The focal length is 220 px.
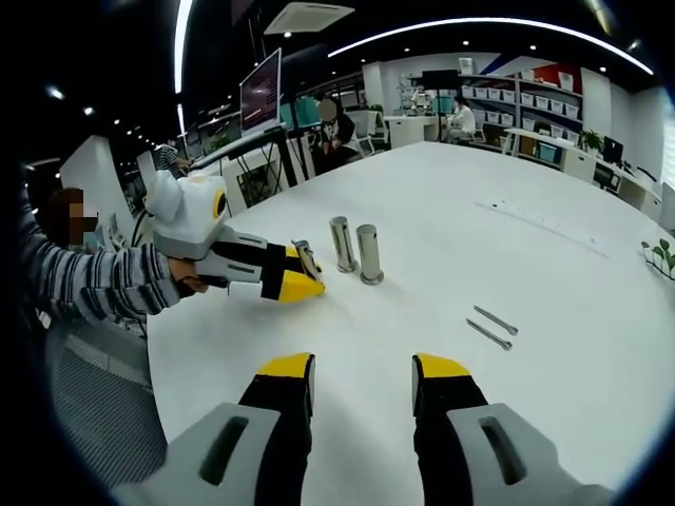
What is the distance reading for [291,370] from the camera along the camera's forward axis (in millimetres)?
89

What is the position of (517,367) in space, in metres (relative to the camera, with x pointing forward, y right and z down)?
(0.132, 0.140, 0.093)

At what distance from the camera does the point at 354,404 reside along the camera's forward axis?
0.465ft

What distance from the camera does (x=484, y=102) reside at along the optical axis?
3.158 metres

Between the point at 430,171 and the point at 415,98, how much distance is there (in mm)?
4177

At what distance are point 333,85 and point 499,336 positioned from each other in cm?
642.3

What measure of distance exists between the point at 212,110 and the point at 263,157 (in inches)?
160.24

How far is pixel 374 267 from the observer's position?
0.771 ft

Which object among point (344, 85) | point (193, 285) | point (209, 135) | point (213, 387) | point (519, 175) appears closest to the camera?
point (213, 387)

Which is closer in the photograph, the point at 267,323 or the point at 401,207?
the point at 267,323

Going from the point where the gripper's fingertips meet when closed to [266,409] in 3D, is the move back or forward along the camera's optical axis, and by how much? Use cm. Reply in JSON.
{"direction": "back", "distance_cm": 6.5}

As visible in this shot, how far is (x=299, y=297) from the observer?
21.8 centimetres

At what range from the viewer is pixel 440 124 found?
2.851m

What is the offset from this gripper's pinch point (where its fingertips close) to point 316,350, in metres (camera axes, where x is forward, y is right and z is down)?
(0.060, -0.034, 0.021)

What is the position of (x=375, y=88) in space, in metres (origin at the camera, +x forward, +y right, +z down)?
(4.431, 0.626, -4.284)

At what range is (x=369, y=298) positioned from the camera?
227 mm

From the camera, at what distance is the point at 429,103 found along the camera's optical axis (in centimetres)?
322.5

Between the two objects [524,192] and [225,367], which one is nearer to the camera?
[225,367]

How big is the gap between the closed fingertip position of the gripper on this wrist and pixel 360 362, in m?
0.052

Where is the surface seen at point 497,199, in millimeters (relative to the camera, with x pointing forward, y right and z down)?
(370, 294, -116)

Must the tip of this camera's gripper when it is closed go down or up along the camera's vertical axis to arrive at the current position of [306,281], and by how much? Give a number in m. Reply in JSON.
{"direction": "up", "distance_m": 0.037}

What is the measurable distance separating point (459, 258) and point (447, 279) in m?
0.043

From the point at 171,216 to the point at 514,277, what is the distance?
35.1 centimetres

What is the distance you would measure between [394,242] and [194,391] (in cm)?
30.3

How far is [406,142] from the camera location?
298.2 cm

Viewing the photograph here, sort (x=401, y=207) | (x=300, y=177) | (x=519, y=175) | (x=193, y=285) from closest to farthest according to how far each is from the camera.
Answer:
(x=193, y=285), (x=401, y=207), (x=519, y=175), (x=300, y=177)

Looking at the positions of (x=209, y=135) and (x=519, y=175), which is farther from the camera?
(x=209, y=135)
